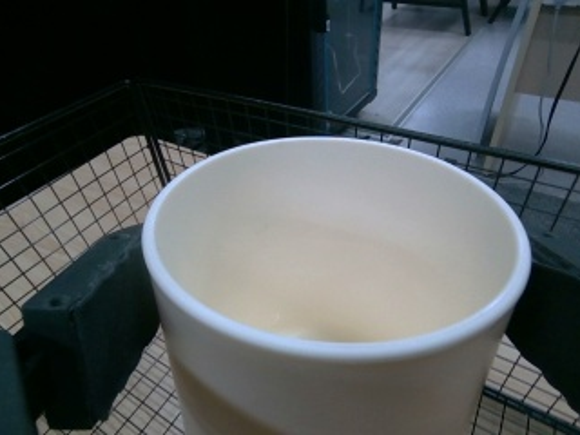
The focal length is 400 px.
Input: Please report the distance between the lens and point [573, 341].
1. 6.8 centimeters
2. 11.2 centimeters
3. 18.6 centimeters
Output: 1
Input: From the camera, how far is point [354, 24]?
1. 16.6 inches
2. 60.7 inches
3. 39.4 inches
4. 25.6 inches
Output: 2
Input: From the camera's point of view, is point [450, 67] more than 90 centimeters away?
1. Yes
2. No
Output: 1
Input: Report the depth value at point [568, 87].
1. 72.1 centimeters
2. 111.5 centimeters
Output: 2
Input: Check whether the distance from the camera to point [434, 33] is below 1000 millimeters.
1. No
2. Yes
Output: 1
